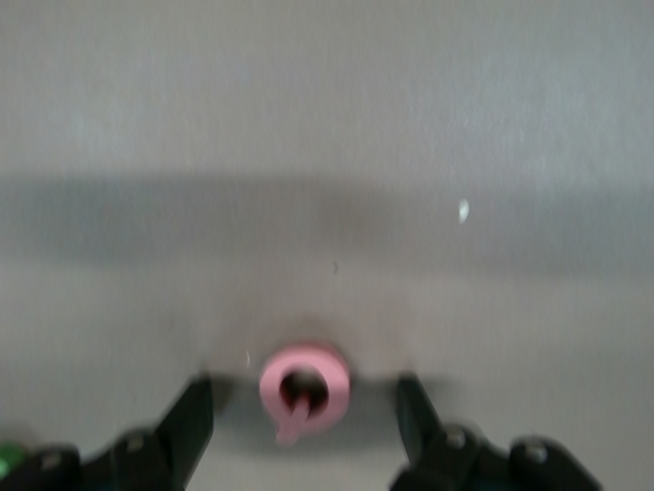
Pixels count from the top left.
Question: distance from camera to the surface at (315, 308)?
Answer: ~5.6 inches

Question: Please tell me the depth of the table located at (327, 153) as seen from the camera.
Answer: ~5.2 inches

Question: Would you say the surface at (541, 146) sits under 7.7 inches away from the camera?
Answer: Yep

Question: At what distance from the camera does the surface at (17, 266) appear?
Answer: ~5.7 inches

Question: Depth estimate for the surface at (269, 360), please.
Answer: ~5.5 inches

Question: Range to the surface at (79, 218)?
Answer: ~5.5 inches

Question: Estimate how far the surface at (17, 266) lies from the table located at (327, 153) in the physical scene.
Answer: ~4.8 inches

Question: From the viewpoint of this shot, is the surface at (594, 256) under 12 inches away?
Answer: Yep

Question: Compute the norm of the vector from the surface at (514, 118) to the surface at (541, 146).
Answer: ~0.5 inches

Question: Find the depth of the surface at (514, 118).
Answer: ~5.0 inches

